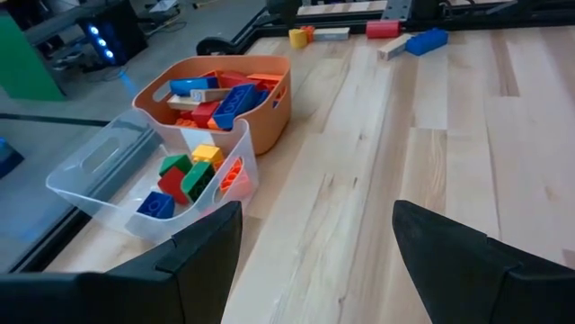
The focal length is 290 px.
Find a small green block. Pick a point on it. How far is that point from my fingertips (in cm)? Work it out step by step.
Where the fingertips would meet: at (317, 215), depth ≈ 11.0 cm
Small green block: at (199, 176), depth ≈ 33.2 cm
Ahead = object depth - fingertip depth = 33.2 - 11.0 = 22.2 cm
Right of the fingertips ≈ -11.4 cm
Down from the fingertips ≈ -0.5 cm
Total distance = sqrt(ahead^2 + right^2 + down^2) = sqrt(22.2^2 + (-11.4)^2 + (-0.5)^2) = 25.0 cm
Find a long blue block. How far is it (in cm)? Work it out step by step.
Position in the image: (429, 40)
Edge pixels: (406, 50), (447, 33)
Size in the image = sqrt((447 - 406)^2 + (50 - 33)^2) = 44 px
Real size ≈ 7.5 cm
Depth = focal length * real size / size in the image = 290 * 7.5 / 44 = 49.4 cm
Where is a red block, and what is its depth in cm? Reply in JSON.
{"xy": [171, 181], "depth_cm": 34.5}
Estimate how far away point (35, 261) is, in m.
0.322
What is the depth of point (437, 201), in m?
0.296
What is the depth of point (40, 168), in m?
2.166
